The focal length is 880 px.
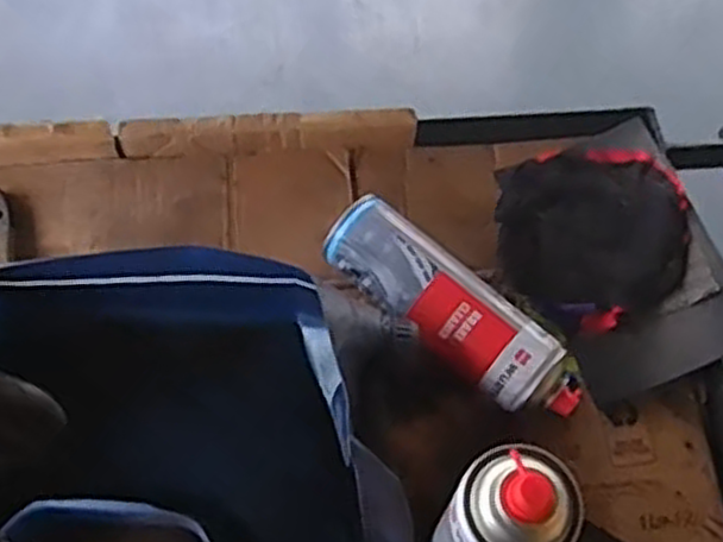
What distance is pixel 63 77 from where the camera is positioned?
1.89 metres

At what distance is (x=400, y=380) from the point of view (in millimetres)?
670

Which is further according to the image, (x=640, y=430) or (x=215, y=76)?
(x=215, y=76)

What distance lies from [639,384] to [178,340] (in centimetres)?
36.8

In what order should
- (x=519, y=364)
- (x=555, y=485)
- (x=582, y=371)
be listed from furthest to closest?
1. (x=582, y=371)
2. (x=519, y=364)
3. (x=555, y=485)

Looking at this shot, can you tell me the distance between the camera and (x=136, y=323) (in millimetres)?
700

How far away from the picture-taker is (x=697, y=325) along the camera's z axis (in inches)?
27.18

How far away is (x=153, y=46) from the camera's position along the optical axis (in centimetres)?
195.4

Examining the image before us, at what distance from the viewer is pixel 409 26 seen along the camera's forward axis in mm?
2027

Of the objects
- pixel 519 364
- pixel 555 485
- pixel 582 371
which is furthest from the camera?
pixel 582 371

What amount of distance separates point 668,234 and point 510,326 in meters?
0.17

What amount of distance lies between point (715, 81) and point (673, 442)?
1540mm

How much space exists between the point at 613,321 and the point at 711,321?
75 mm

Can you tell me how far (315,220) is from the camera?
2.526 feet

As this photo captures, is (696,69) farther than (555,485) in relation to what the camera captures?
Yes

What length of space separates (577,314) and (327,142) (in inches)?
10.29

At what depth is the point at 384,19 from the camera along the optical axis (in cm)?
204.0

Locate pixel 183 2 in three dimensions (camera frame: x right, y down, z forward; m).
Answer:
(-0.407, -0.614, 2.032)

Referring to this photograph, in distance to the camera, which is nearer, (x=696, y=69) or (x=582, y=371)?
(x=582, y=371)

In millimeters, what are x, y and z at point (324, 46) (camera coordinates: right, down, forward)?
(-84, -504, 1989)

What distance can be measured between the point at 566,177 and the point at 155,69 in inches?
54.29

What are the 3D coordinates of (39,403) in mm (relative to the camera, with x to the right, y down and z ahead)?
(-121, 50, 335)

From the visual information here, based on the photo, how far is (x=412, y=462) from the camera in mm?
677
